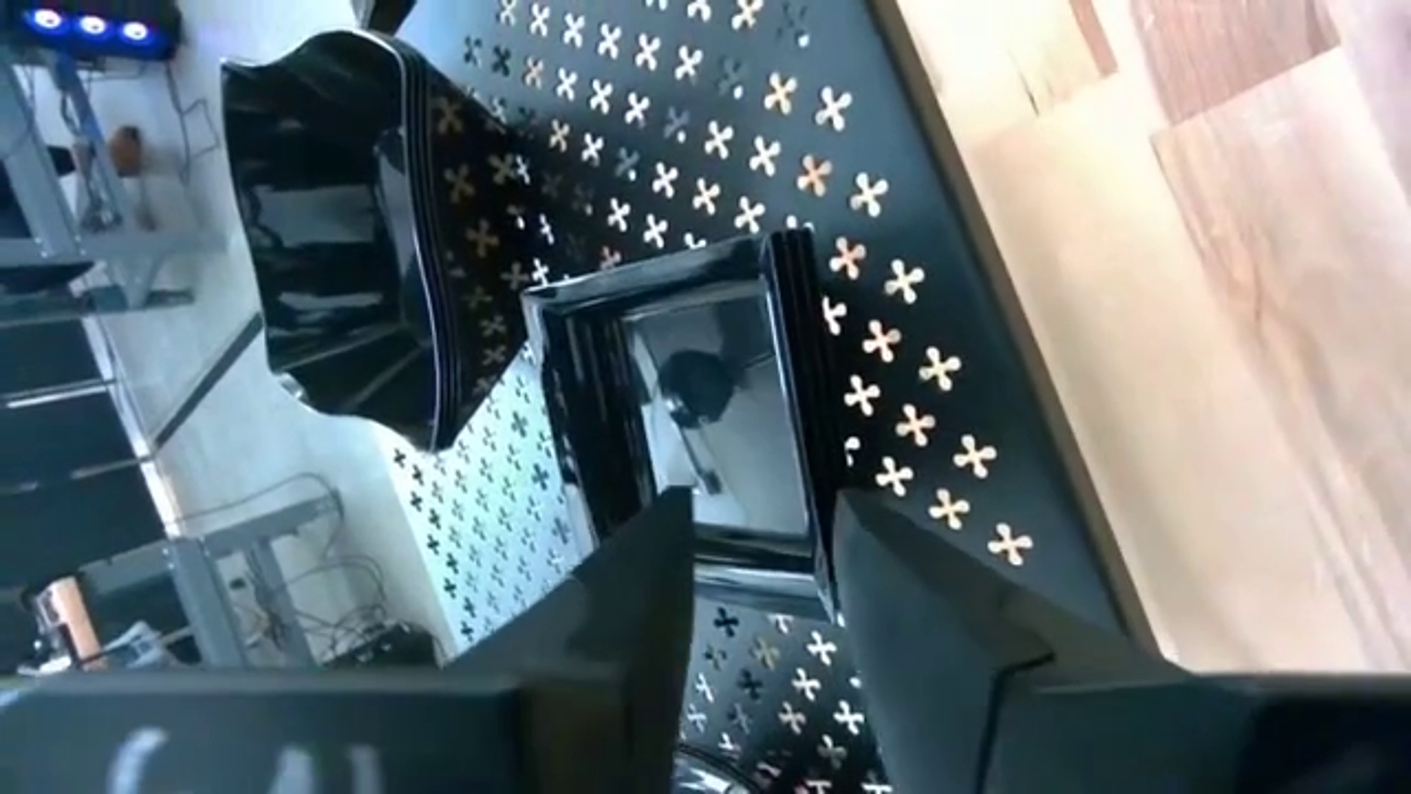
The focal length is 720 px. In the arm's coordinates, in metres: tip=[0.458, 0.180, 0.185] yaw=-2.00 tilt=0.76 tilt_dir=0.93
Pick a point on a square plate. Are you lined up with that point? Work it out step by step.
Square plate: pixel (695, 431)
Where the gripper would land if lowered vertically: (883, 480)
Gap right in the picture ≈ -0.033 m
Gap up in the picture ≈ 0.007 m
Picture right, in the arm's axes = (cos(yaw), sin(yaw)) = (cos(-2.00), sin(-2.00)) = (-0.416, -0.909)
Picture up, in the arm's axes = (-sin(yaw), cos(yaw)) = (0.909, -0.416)
Move = gap right × picture right + gap up × picture up = -0.033 × (-0.416, -0.909) + 0.007 × (0.909, -0.416) = (0.020, 0.027) m
Target = tip + move = (0.458, 0.180) + (0.020, 0.027) = (0.478, 0.207) m
Length of the move = √(0.020² + 0.027²) = 0.034 m
Lined up (within 0.02 m)? 0.034 ≥ 0.02, so no
